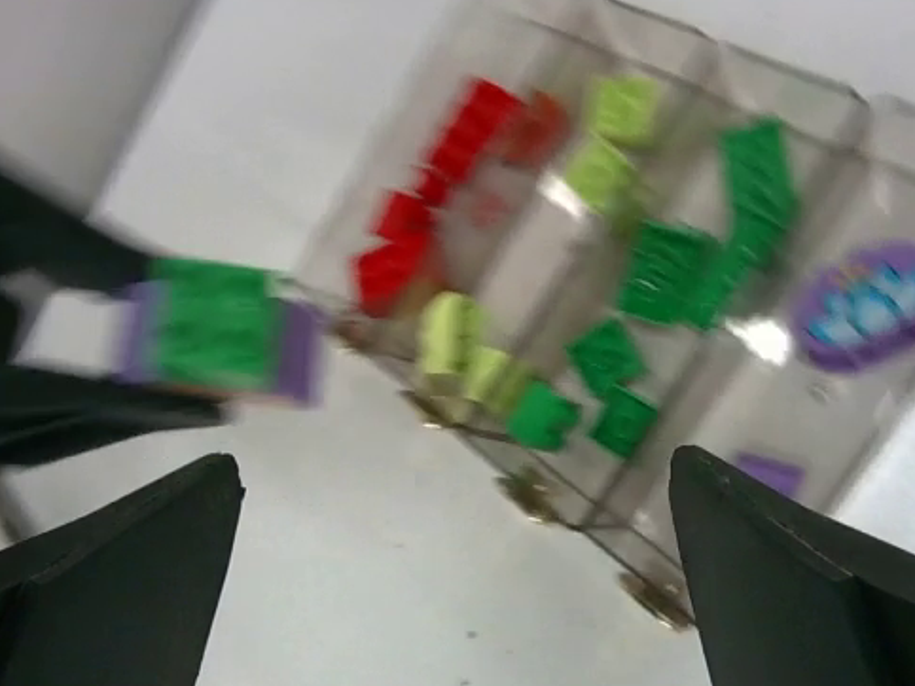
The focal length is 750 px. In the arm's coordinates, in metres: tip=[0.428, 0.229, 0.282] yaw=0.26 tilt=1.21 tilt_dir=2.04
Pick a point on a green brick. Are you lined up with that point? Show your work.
Green brick: at (609, 361)
Where the gripper would land if lowered vertically: (718, 535)
Gap right in the picture ~ -0.043 m
Gap up in the picture ~ 0.090 m
Picture right, in the arm's axes = (cos(yaw), sin(yaw)) = (cos(0.26), sin(0.26)) = (0.966, 0.257)
Picture up, in the arm's axes = (-sin(yaw), cos(yaw)) = (-0.257, 0.966)
Move = gap right * picture right + gap up * picture up = -0.043 * (0.966, 0.257) + 0.090 * (-0.257, 0.966) = (-0.065, 0.076) m
Goal = tip + move = (0.428, 0.229) + (-0.065, 0.076) = (0.363, 0.305) m
Distance to move = sqrt((-0.065)**2 + 0.076**2) = 0.100 m
Lined up (within 0.02 m)? 0.100 >= 0.02, so no
